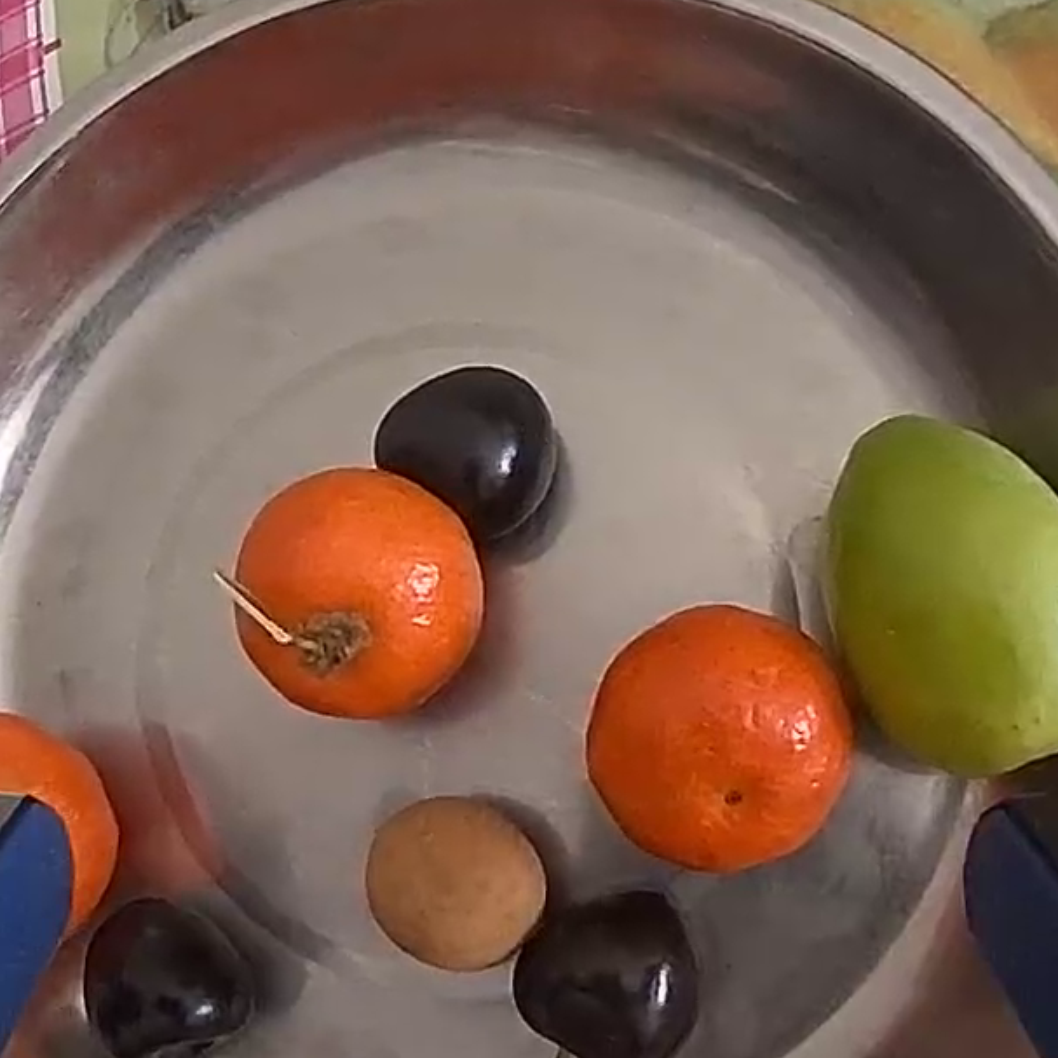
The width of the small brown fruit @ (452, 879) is 2.7 cm.
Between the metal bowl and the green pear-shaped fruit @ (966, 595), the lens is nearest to the green pear-shaped fruit.
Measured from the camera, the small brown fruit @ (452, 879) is 14.5 cm away.
